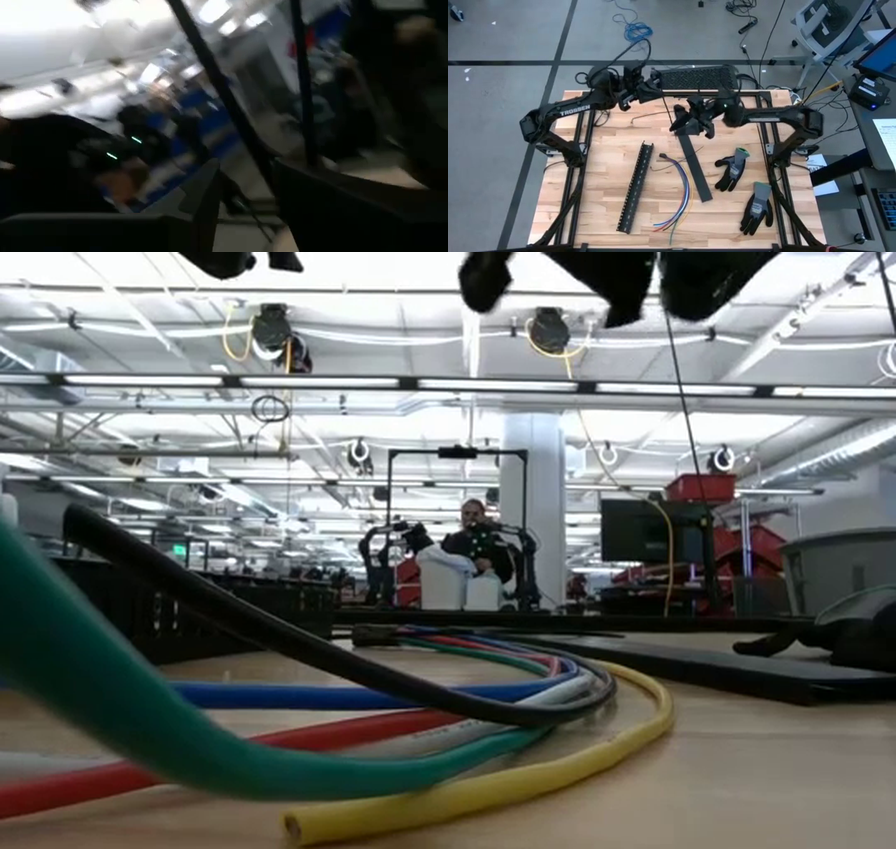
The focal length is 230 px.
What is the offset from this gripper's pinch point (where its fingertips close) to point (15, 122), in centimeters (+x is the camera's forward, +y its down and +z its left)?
(56.8, -3.3, 64.2)

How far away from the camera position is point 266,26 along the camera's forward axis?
12.705 ft

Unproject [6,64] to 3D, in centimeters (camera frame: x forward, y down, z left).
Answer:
(287.1, -80.3, 279.4)

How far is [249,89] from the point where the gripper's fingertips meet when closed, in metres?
3.798

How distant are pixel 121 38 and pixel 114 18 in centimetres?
26.5

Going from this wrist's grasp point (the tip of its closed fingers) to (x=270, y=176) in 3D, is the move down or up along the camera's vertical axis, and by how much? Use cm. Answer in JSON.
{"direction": "down", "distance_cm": 12.5}

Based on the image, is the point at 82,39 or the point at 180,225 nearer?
the point at 180,225

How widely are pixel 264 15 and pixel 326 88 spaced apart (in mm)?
2202

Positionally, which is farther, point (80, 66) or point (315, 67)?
point (80, 66)

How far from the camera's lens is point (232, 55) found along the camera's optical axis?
384.1 centimetres

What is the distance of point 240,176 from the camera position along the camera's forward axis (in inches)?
137.64

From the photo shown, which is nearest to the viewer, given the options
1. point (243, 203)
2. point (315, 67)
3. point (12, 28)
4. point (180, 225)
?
point (180, 225)

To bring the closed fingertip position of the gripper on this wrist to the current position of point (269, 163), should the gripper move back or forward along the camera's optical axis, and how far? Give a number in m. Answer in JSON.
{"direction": "forward", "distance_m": 0.543}

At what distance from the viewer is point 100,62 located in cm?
331.6

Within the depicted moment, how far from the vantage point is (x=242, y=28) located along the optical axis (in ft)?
12.621

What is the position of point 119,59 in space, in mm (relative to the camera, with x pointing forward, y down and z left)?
(3436, -1045, 1609)

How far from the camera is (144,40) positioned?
3480 millimetres

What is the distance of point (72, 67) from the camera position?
10.398 feet

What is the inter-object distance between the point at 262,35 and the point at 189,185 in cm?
417.5

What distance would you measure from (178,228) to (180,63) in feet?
13.199

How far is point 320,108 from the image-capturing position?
93.76 inches

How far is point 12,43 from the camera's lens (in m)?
2.824

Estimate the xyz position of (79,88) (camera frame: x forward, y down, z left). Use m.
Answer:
(3.444, -0.589, 2.228)

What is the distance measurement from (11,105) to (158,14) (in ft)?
8.115

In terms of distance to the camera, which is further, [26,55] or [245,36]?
[245,36]

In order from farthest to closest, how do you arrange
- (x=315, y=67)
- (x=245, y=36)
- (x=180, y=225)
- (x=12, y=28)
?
(x=245, y=36)
(x=12, y=28)
(x=315, y=67)
(x=180, y=225)

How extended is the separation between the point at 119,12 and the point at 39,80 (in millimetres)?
1415
